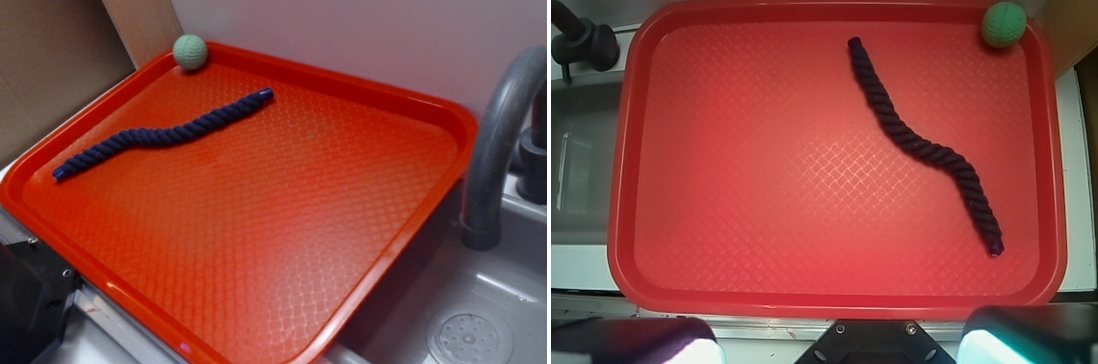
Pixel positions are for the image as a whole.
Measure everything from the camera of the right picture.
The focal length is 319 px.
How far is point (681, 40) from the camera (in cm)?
31.4
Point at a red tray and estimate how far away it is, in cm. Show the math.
Pixel: (731, 287)
Edge pixels: (615, 155), (1059, 159)
Size in pixels = √((1059 - 615)² + (159 - 155)²) = 444 px
Physical size ≈ 41.4 cm
Distance from the camera = focal length · physical size / size in pixels = 319 · 41.4 / 444 = 29.7 cm
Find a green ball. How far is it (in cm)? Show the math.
Pixel: (1004, 24)
Edge pixels: (981, 25), (1026, 25)
Size in pixels = 1026 - 981 = 45 px
Physical size ≈ 4.0 cm
Distance from the camera = focal length · physical size / size in pixels = 319 · 4.0 / 45 = 28.4 cm
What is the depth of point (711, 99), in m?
0.307
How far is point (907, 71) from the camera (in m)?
0.305
